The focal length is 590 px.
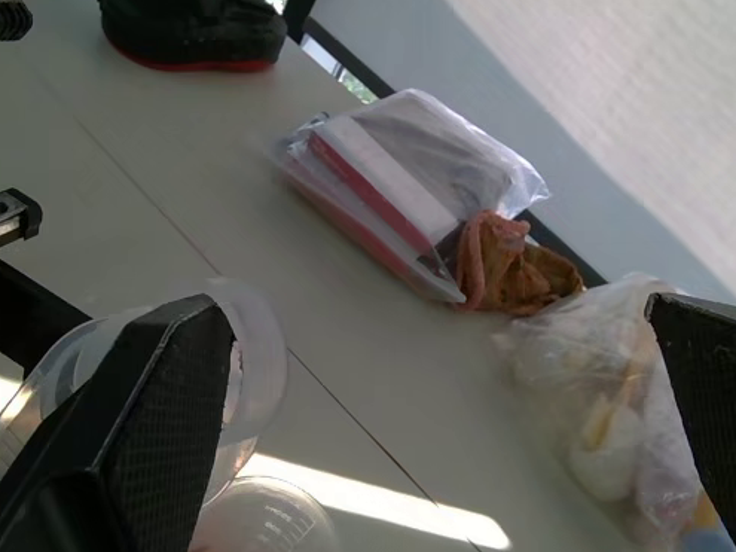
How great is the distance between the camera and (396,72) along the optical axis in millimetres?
1085

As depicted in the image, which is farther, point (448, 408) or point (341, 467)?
point (448, 408)

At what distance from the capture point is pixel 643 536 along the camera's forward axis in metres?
0.446

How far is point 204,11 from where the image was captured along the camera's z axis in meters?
0.616

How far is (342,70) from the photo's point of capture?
115.3 centimetres

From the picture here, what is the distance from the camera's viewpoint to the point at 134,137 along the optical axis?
53.2cm

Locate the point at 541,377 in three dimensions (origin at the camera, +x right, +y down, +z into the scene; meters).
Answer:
(0.151, 0.088, 0.517)

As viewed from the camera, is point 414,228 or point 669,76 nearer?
point 414,228

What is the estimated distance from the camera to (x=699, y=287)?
0.847 meters

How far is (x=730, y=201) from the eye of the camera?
0.793 m

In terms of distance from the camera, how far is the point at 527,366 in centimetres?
52.1

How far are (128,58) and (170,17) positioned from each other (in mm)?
64

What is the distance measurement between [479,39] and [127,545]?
101.5 centimetres

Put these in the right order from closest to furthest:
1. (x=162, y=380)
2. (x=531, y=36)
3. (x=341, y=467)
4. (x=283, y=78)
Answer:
(x=162, y=380) → (x=341, y=467) → (x=283, y=78) → (x=531, y=36)

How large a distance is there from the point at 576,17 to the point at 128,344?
0.937 m

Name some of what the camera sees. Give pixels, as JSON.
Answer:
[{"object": "smaller cup", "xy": [301, 548]}]

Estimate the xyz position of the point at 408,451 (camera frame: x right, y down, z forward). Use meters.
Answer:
(0.029, 0.127, 0.426)

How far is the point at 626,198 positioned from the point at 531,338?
0.467 m
